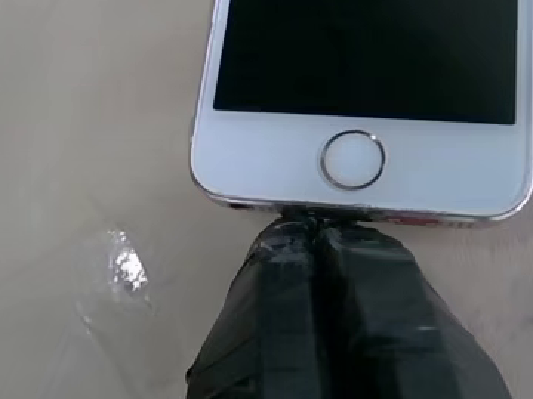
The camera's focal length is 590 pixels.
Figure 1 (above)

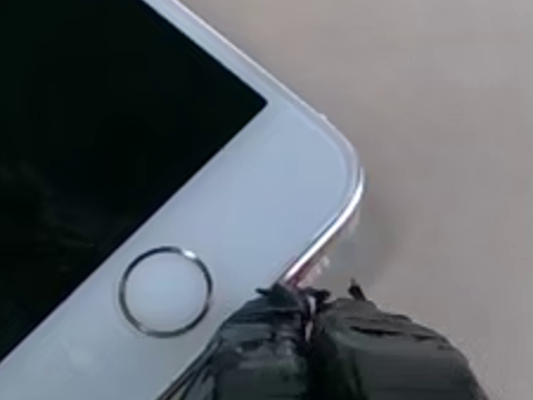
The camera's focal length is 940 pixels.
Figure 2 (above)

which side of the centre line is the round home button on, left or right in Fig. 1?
Right
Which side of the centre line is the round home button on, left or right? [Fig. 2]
Left
